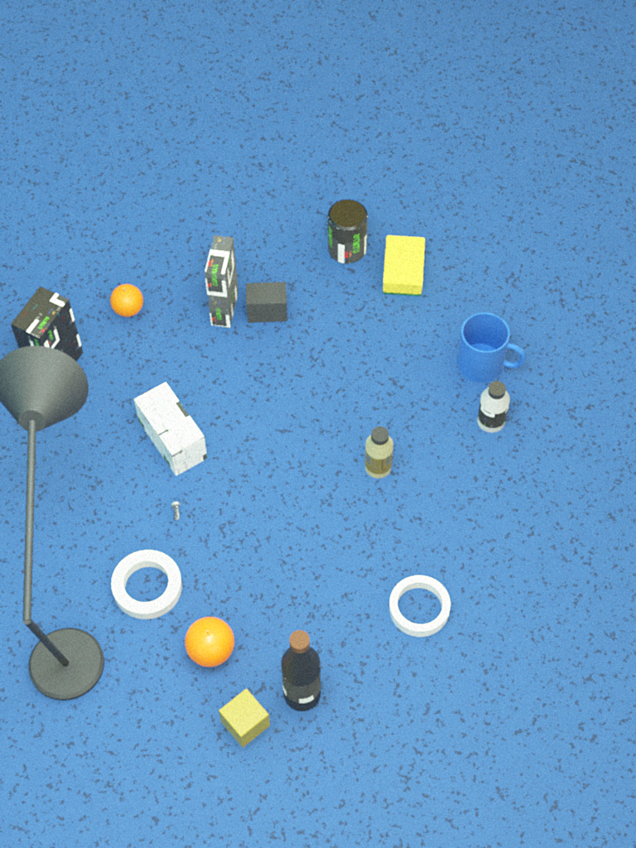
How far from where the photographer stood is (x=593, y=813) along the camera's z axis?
2214 millimetres

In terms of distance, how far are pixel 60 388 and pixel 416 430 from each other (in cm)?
71.9

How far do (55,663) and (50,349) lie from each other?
0.54 m

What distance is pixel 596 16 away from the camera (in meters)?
3.08

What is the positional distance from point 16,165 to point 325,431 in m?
0.88

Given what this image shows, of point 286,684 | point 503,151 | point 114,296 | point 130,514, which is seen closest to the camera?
point 286,684

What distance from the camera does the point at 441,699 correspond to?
2.31 meters

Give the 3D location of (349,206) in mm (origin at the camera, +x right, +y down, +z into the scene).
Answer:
(58, -406, 2683)

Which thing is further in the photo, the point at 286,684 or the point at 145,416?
the point at 145,416

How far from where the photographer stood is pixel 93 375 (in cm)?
262.8

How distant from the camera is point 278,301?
2634 millimetres

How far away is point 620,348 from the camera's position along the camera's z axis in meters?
2.65

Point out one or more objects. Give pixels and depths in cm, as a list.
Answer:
- mug (485, 348): 264.7 cm
- sponge (403, 266): 270.1 cm

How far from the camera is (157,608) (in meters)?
2.37

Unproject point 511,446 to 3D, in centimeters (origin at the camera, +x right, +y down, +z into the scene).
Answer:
(34.3, 4.0, 254.5)

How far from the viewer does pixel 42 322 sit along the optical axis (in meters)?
2.48

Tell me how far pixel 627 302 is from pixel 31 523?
1.24 m

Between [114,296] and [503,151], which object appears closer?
[114,296]
